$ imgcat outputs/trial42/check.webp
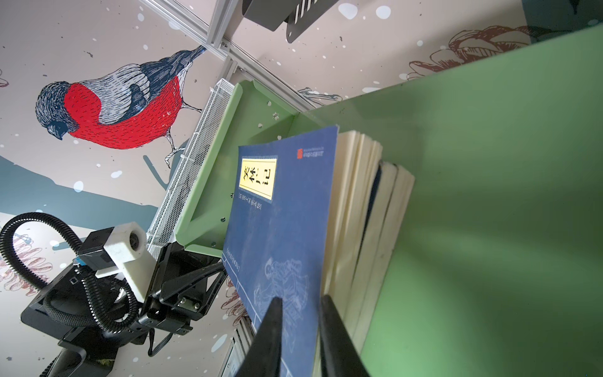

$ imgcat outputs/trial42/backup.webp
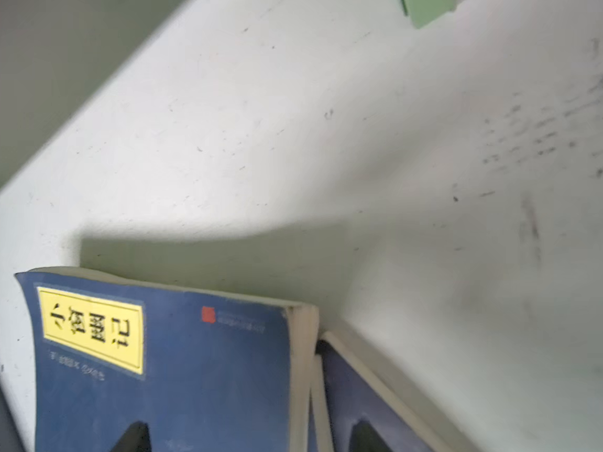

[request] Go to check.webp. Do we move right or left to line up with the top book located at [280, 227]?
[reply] left
